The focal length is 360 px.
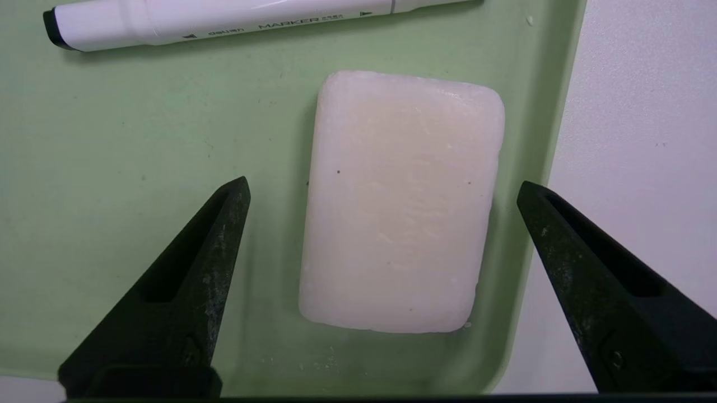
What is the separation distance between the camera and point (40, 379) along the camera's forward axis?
0.157m

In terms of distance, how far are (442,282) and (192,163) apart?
0.104 metres

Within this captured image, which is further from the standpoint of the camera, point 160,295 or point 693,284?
point 693,284

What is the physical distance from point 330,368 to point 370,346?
0.020 m

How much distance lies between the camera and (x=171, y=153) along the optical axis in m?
0.140

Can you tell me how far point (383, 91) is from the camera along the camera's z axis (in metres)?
0.111

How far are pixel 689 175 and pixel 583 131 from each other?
47 mm

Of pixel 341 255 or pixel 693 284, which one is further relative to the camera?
pixel 693 284

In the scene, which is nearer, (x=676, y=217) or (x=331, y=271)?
(x=331, y=271)

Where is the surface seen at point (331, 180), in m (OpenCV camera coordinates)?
(-0.008, -0.007, 0.114)

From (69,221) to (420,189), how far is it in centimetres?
14.1

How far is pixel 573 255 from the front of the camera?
0.090 meters

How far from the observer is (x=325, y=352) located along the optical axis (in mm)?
152

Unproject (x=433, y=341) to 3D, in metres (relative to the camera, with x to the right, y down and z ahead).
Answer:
(0.032, 0.058, 0.151)

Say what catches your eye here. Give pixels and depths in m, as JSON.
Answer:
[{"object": "white marker", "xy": [223, 19], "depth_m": 0.120}, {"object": "white soap bar", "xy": [401, 202], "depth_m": 0.115}]

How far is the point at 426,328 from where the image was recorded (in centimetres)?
12.4

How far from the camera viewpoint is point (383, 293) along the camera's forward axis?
0.394 ft

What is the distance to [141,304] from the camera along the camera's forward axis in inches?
2.85
